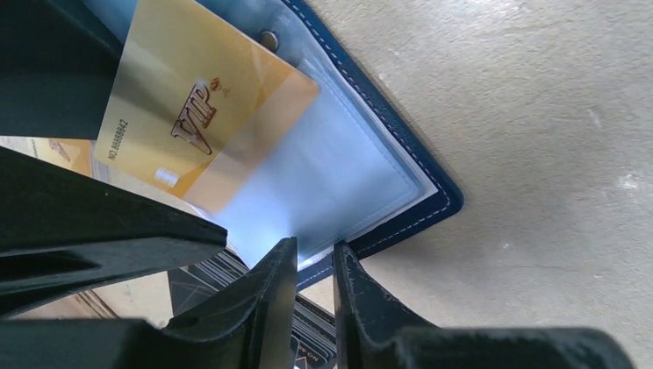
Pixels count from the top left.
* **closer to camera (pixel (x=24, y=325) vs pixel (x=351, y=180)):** pixel (x=24, y=325)
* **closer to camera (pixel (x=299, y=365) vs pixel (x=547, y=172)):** pixel (x=547, y=172)
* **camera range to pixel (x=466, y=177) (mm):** 113
